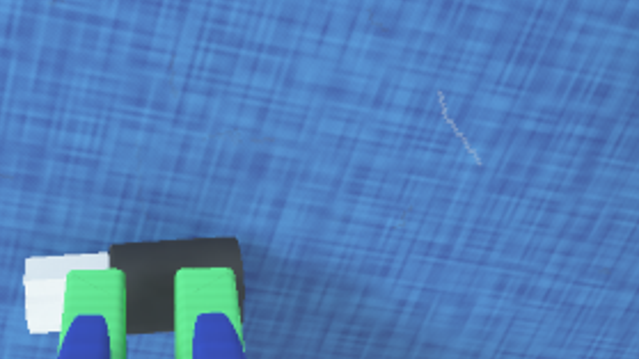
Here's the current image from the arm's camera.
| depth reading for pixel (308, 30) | 15.6 cm |
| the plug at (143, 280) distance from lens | 16.0 cm |
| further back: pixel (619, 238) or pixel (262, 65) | pixel (619, 238) |
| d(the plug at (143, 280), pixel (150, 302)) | 0.4 cm |
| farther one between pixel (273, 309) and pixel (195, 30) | pixel (273, 309) |
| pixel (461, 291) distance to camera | 19.4 cm |
